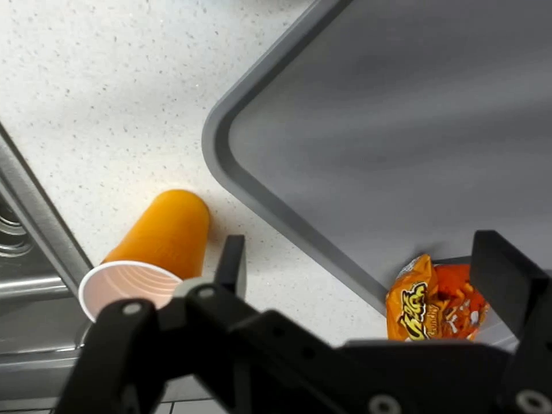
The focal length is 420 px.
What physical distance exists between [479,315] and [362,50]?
276 mm

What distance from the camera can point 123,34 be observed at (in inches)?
12.39

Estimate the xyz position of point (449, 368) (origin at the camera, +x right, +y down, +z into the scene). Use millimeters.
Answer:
(36, 33, 86)

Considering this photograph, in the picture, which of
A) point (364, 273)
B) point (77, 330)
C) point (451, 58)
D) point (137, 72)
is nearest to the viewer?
point (451, 58)

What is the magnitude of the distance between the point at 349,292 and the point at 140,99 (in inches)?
11.49

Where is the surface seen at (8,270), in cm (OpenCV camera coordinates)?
(-41.3, 9.8, 65.3)

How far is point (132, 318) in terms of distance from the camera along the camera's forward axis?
10.3cm

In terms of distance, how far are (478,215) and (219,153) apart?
0.24m

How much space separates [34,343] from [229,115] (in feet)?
1.54

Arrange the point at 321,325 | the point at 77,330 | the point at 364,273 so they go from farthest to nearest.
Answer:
the point at 77,330, the point at 321,325, the point at 364,273

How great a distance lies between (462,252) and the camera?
0.41m

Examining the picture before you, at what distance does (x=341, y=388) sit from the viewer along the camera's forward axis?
7.4cm

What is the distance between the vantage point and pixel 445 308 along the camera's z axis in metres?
0.38

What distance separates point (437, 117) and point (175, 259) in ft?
0.76

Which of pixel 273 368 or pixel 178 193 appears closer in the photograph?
pixel 273 368

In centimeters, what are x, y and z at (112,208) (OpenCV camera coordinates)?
(-16.1, 0.1, 41.4)

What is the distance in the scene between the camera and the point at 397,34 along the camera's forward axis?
0.983 feet

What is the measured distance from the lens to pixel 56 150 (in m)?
0.38

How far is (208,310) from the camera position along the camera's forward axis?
0.10 metres

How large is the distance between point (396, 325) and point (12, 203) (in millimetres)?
397

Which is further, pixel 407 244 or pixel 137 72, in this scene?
pixel 407 244

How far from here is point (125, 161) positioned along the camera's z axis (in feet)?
1.25

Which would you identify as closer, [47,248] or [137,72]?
[137,72]
